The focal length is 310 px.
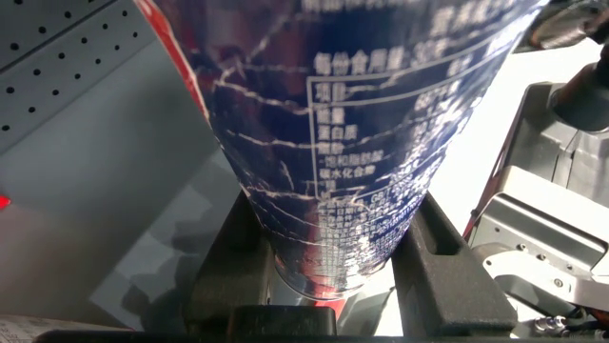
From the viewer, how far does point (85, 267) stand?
224 mm

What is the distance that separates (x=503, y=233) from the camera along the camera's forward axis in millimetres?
385

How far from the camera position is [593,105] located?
1.305 ft

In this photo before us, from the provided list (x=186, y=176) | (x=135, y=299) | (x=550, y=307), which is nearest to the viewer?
(x=135, y=299)

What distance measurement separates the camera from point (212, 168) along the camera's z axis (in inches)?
10.79

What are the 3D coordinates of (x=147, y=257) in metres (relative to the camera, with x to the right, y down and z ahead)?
(-0.117, 0.062, 0.231)

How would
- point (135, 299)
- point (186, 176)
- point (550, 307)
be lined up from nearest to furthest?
point (135, 299), point (186, 176), point (550, 307)

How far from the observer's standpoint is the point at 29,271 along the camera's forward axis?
22.0cm

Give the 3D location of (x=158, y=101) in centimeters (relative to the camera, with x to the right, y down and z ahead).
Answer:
(-14.5, -7.2, 30.9)

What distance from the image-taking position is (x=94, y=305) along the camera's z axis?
0.212 meters

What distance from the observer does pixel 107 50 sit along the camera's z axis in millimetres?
310

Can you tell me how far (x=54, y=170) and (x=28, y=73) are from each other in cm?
8.3

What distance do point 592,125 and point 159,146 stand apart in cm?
53.3

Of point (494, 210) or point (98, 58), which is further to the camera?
point (494, 210)

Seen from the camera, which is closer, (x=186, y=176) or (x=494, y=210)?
(x=186, y=176)

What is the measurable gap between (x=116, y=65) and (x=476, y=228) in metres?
0.455

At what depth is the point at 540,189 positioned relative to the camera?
38.9 centimetres

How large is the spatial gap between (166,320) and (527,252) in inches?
15.65

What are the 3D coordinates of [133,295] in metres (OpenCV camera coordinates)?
(-0.120, 0.086, 0.217)

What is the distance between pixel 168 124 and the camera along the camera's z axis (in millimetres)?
295

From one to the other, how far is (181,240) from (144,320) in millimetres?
58

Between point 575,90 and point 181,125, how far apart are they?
0.497 meters

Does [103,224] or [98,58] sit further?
[98,58]
